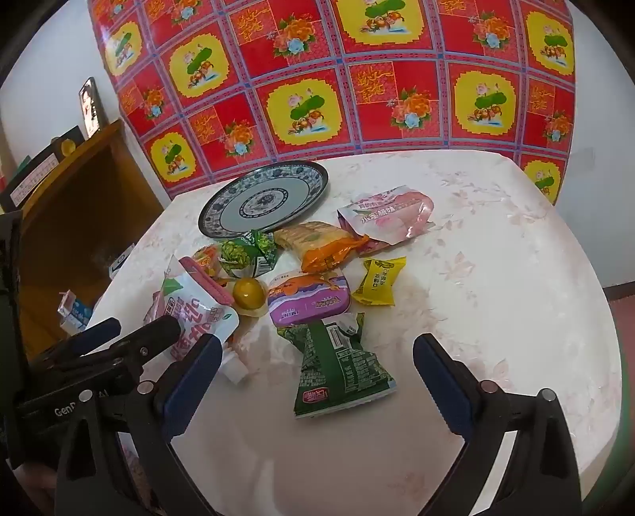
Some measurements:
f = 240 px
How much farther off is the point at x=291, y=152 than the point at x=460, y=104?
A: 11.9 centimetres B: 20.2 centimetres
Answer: A
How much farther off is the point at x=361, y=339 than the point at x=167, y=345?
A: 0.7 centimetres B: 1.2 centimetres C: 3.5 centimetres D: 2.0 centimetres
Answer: C
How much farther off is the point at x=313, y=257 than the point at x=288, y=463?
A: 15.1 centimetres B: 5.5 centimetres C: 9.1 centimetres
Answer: B
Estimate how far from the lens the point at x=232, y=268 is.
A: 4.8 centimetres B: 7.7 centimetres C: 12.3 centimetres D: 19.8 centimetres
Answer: D
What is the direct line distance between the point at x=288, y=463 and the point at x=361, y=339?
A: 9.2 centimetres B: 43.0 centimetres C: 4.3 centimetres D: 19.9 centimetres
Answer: A
